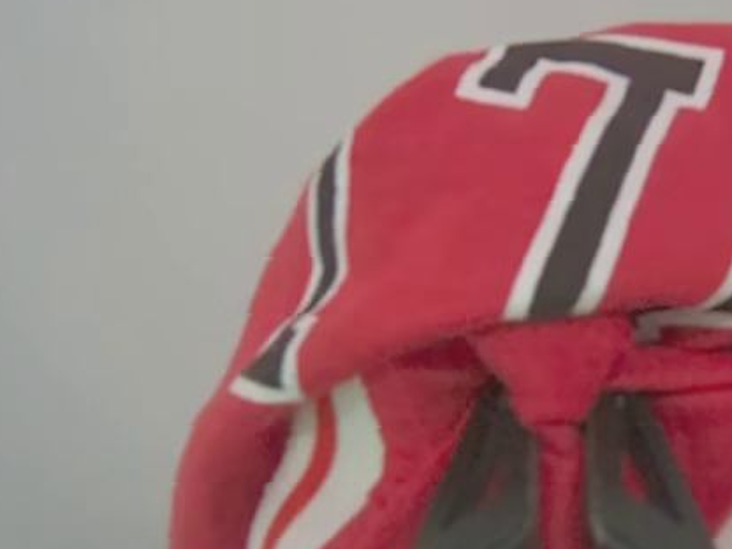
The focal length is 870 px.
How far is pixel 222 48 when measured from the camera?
0.495 m

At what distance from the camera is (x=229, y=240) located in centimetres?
57.2

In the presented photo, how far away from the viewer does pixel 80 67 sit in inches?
20.38

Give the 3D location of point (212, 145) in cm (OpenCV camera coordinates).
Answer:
(-8.6, -7.6, 53.2)

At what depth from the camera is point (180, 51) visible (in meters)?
0.501

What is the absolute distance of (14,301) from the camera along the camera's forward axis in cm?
63.1

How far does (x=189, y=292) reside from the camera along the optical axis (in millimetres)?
603

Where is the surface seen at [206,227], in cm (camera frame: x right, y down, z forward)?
(-9.4, -3.0, 56.8)

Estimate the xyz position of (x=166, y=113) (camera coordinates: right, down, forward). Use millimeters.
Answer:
(-110, -92, 525)

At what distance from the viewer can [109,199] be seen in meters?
0.569

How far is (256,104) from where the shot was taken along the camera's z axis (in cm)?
51.2

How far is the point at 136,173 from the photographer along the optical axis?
1.813 feet
